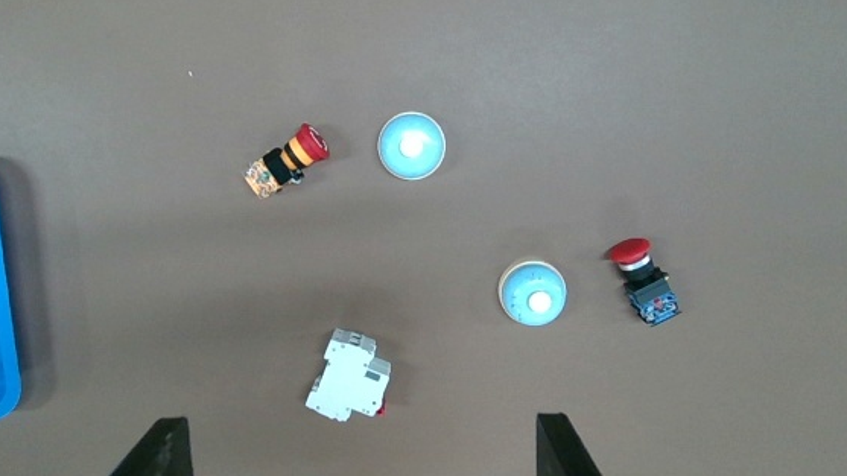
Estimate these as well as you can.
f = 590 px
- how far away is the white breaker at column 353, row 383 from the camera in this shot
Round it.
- Close to 56 centimetres.
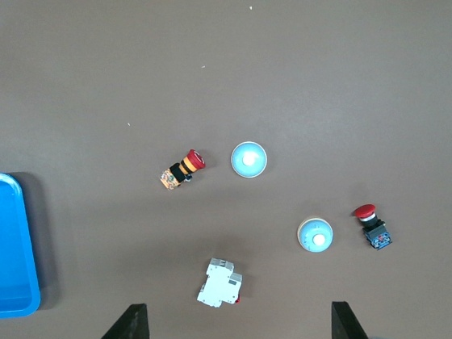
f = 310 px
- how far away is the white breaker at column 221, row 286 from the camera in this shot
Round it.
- Close to 56 centimetres.
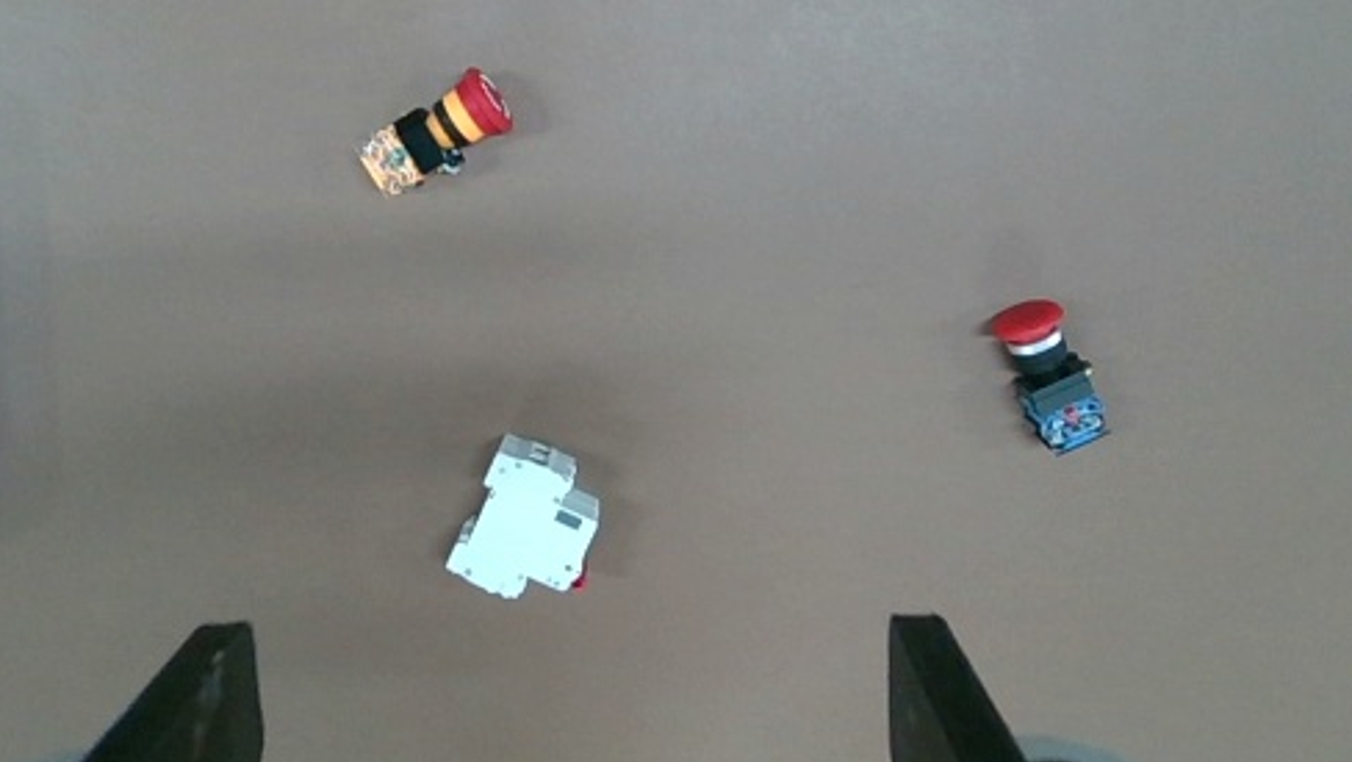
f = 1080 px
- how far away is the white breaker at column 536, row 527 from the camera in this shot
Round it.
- Close to 58 centimetres.
